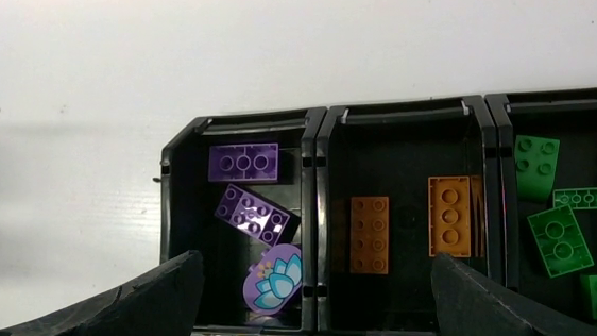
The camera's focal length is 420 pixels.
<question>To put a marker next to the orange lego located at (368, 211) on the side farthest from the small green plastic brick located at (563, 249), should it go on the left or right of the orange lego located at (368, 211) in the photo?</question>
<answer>left</answer>
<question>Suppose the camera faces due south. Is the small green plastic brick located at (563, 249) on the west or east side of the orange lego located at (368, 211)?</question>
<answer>west</answer>
